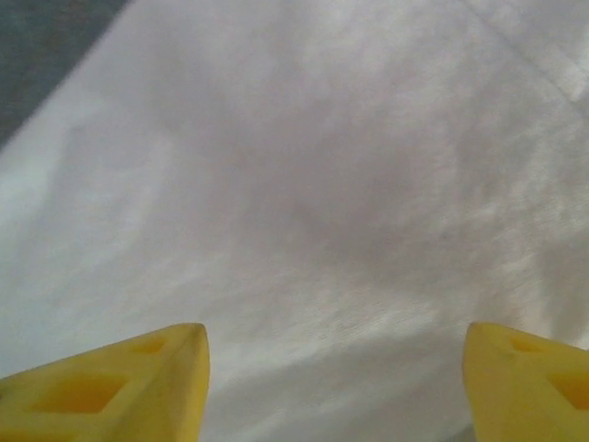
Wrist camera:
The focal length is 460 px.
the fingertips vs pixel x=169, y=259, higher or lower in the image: lower
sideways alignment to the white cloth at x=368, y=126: 8 mm right
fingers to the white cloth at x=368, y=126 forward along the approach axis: 40 mm
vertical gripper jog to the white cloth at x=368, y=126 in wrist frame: 32 mm up
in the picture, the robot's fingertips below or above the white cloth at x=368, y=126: below
